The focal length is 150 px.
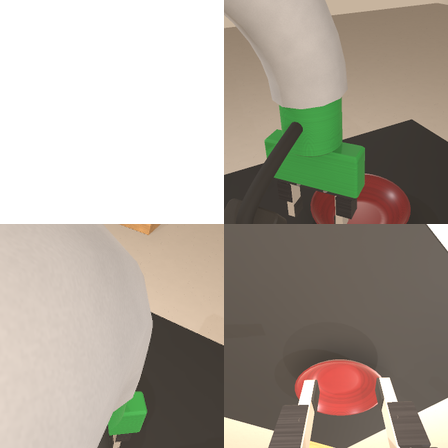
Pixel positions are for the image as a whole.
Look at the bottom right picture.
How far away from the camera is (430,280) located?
6.89 inches

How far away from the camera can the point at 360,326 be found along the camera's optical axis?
0.218 meters

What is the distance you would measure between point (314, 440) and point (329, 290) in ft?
1.575

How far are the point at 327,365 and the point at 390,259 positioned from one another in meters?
0.188

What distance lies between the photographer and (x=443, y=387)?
0.963 ft

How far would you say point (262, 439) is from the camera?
1.993m

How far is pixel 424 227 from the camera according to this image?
0.146 m

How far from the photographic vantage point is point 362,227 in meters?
0.150

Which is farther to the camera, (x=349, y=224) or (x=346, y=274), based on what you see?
(x=346, y=274)

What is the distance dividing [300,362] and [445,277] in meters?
0.252

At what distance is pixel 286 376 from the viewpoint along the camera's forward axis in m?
0.292

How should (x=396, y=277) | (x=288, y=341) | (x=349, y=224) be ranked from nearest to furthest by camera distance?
(x=349, y=224) → (x=396, y=277) → (x=288, y=341)

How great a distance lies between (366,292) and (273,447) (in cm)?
17.6

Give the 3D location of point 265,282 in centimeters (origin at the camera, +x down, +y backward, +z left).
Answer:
(-6.7, -18.9, 8.8)

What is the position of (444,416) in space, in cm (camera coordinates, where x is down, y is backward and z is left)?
(88.0, -151.7, -118.8)

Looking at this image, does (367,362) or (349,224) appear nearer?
(349,224)

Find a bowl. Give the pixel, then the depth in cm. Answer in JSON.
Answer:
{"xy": [342, 386], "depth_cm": 29.7}

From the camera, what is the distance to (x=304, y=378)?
26.3 centimetres
